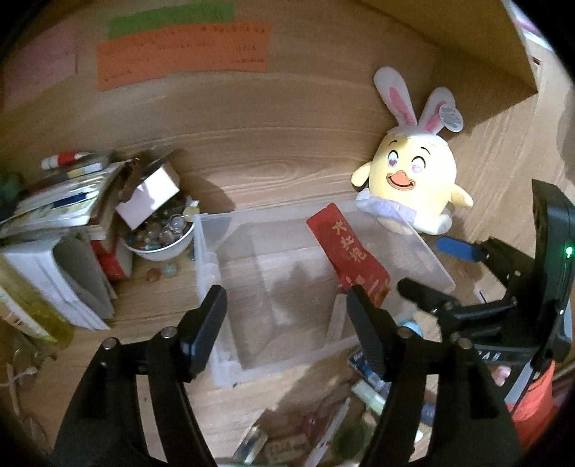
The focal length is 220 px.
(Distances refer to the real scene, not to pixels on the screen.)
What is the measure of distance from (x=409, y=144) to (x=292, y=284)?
0.860ft

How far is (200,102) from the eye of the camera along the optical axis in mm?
217

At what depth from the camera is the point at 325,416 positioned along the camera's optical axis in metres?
0.16

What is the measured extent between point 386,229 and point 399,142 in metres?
0.14

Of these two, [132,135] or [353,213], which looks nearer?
[132,135]

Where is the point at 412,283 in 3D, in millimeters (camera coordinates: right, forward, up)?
(95, 146, -39)

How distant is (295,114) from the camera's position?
27.6 centimetres

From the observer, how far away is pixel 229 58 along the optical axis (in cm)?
19.0

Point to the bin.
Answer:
(206, 262)

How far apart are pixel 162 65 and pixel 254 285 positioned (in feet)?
0.93

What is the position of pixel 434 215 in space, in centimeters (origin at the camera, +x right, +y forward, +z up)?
(22.4, 28.1, 2.6)

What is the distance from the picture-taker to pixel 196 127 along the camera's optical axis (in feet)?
0.78

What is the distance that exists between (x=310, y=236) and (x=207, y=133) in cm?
19.2

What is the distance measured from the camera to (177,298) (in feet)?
0.74

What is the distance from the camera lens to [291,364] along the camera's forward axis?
0.13 meters

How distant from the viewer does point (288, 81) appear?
238mm

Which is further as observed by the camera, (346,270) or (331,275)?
(331,275)

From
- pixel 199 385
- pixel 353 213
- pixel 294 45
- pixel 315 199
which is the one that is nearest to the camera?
pixel 199 385
